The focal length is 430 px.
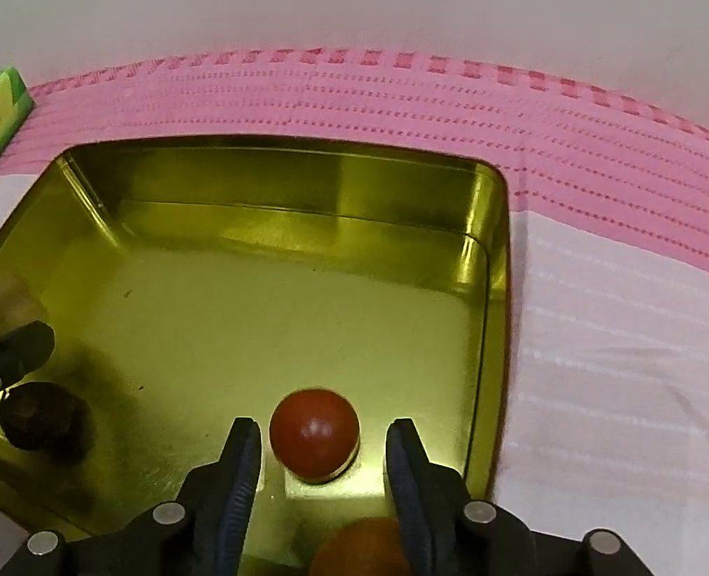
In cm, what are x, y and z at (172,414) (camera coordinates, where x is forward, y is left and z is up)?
(16.4, 7.6, -5.2)

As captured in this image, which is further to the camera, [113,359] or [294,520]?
[113,359]

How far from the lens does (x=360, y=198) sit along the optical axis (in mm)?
200

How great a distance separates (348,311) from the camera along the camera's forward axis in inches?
7.34

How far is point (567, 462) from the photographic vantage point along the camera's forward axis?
14.4 centimetres

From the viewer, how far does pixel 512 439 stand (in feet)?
0.495

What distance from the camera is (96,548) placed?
2.45 inches

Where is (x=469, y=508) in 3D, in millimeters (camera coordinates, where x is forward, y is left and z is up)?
(77, -24, -44)

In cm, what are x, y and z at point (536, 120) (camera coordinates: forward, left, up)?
(25.7, -12.3, 11.3)

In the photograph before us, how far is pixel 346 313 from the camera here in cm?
18.6

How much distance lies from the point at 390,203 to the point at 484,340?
0.244 feet

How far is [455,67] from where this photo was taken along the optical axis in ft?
0.956

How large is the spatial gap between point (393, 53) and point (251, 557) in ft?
1.105

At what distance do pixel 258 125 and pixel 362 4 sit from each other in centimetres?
13.1

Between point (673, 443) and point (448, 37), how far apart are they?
11.89 inches

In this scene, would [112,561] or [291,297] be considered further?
[291,297]

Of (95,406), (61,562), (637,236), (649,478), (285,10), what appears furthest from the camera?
(285,10)

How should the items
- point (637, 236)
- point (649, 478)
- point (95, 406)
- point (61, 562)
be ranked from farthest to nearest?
point (637, 236) > point (95, 406) > point (649, 478) > point (61, 562)

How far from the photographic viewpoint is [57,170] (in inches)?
7.77

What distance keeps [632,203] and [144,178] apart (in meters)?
0.282

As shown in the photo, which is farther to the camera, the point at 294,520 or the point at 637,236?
the point at 637,236

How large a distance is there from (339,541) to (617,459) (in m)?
0.117

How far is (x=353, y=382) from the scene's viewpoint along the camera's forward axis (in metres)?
0.169
